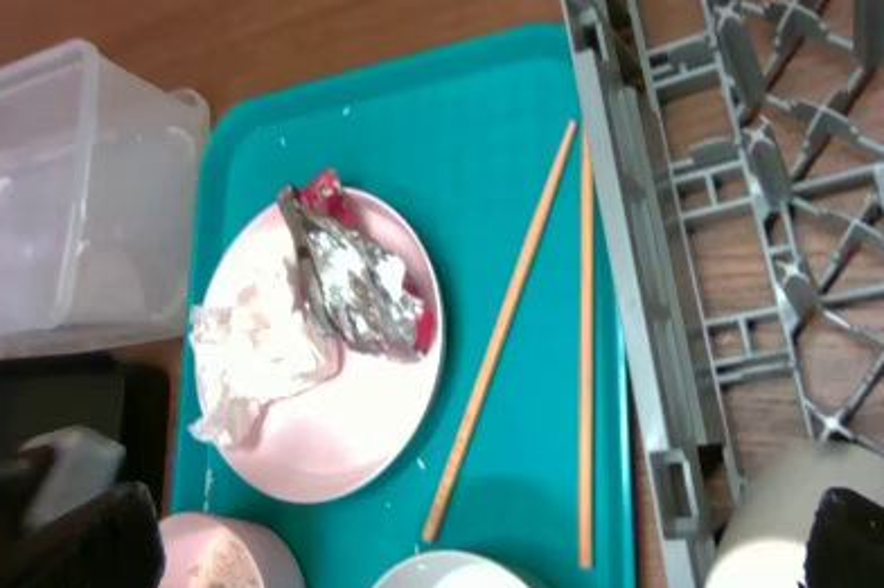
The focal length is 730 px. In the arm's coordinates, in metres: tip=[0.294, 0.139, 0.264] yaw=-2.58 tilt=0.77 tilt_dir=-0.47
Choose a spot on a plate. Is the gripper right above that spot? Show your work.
Plate: at (339, 429)
Spot straight below the gripper: (746, 450)
Offset right in the picture ≈ -0.227 m
Offset up in the picture ≈ 0.007 m
Picture right, in the arm's axes = (cos(yaw), sin(yaw)) = (cos(-2.58), sin(-2.58)) = (-0.846, -0.533)
Picture up, in the arm's axes = (-sin(yaw), cos(yaw)) = (0.533, -0.846)
Move = offset right · picture right + offset up · picture up = -0.227 · (-0.846, -0.533) + 0.007 · (0.533, -0.846) = (0.196, 0.115) m
Target = tip + move = (0.294, 0.139) + (0.196, 0.115) = (0.490, 0.254) m
Length of the move = √(0.196² + 0.115²) = 0.227 m
Lined up (within 0.02 m)? 0.227 ≥ 0.02, so no
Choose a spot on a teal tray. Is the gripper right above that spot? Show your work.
Teal tray: at (434, 127)
Spot straight below the gripper: (746, 450)
Offset right in the picture ≈ -0.169 m
Offset up in the picture ≈ 0.186 m
Picture right, in the arm's axes = (cos(yaw), sin(yaw)) = (cos(-2.58), sin(-2.58)) = (-0.846, -0.533)
Picture up, in the arm's axes = (-sin(yaw), cos(yaw)) = (0.533, -0.846)
Move = offset right · picture right + offset up · picture up = -0.169 · (-0.846, -0.533) + 0.186 · (0.533, -0.846) = (0.242, -0.067) m
Target = tip + move = (0.294, 0.139) + (0.242, -0.067) = (0.536, 0.072) m
Length of the move = √(0.242² + (-0.067)²) = 0.251 m
Lined up (within 0.02 m)? 0.251 ≥ 0.02, so no
